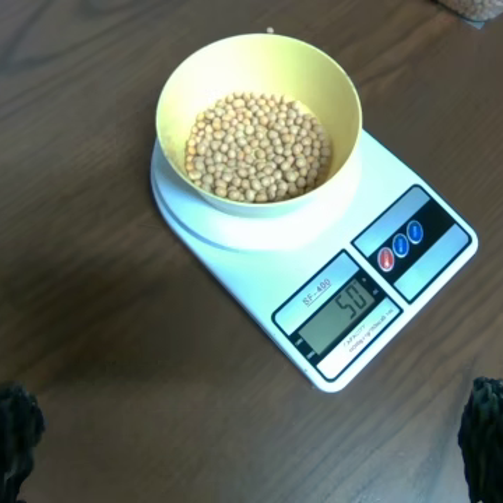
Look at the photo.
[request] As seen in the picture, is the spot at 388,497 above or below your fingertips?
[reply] Below.
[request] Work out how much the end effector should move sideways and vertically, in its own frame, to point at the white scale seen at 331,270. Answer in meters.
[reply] 0.051 meters right and 0.067 meters down.
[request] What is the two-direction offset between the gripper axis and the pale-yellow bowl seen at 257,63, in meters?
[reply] 0.003 meters right and 0.053 meters up.
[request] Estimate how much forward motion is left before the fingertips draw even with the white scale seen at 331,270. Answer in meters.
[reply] Roughly 0.187 meters.
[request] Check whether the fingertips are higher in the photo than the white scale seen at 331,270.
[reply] No.
